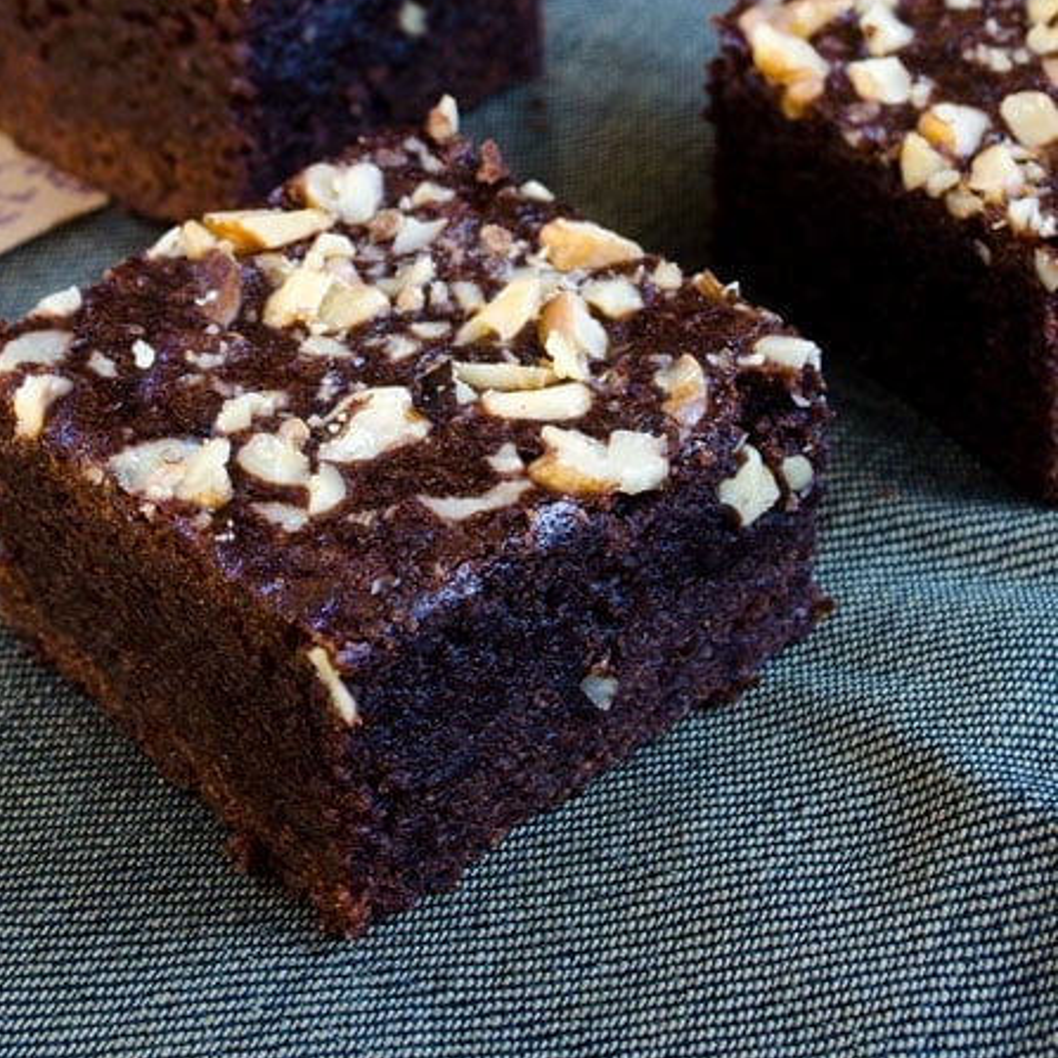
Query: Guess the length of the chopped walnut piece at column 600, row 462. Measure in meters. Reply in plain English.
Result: 0.012 meters end to end.
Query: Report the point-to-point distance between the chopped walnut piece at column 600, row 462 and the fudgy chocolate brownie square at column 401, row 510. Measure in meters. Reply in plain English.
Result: Straight line: 0.017 meters.
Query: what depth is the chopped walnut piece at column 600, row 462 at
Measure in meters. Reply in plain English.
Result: Roughly 0.344 meters from the viewpoint.
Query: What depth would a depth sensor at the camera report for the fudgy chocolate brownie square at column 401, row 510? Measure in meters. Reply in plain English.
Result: 0.341 meters or so.
